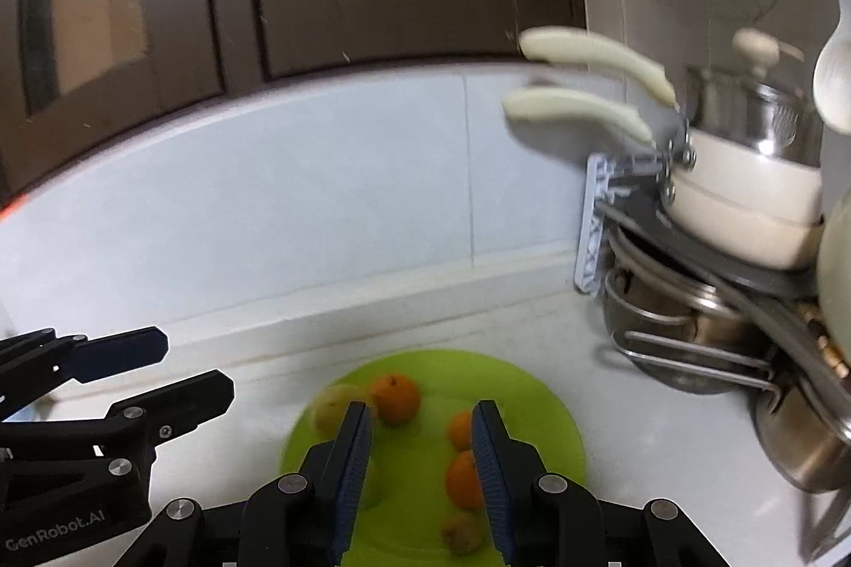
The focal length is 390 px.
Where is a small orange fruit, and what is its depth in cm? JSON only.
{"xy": [396, 398], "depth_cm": 28.4}
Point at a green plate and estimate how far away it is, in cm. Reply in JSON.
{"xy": [396, 561], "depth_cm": 20.5}
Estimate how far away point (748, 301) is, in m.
0.196
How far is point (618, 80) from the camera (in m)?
0.319
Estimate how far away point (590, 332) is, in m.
0.376
